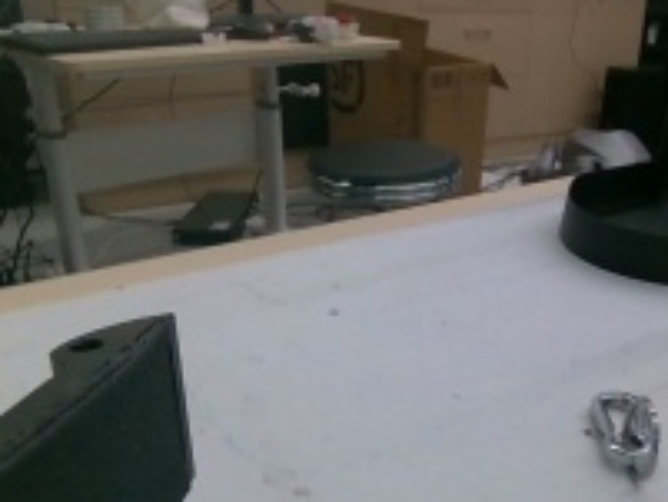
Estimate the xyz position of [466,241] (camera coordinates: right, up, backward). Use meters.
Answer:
(0.089, 0.007, -0.474)

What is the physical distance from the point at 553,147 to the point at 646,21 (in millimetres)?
1323

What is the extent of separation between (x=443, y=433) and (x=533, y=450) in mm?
35

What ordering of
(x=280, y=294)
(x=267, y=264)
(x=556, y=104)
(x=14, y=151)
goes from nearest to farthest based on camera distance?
(x=280, y=294) < (x=267, y=264) < (x=14, y=151) < (x=556, y=104)

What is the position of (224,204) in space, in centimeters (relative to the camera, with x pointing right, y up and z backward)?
(-31.4, 13.5, -224.6)

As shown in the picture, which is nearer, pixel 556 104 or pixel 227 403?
pixel 227 403

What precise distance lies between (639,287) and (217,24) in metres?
1.560

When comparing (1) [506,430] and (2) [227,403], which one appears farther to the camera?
(2) [227,403]

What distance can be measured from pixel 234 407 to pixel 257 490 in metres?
0.054

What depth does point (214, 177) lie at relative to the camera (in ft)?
7.279

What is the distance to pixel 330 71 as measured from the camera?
8.161 feet

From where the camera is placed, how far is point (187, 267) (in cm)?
43.7

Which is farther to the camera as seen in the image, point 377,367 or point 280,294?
point 280,294

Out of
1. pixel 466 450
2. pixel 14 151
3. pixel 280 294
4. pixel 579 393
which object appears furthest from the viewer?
pixel 14 151

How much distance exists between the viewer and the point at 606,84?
339.3 centimetres

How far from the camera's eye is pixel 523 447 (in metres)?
0.260

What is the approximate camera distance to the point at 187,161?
2024 mm

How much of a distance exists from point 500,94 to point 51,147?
1.951 m

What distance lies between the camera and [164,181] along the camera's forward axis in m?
2.197

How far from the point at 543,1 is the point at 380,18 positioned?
1.207 metres

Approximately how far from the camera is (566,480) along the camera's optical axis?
0.788ft

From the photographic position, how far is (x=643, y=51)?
11.412ft

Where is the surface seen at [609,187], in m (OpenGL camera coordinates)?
(0.209, 0.049, -0.525)
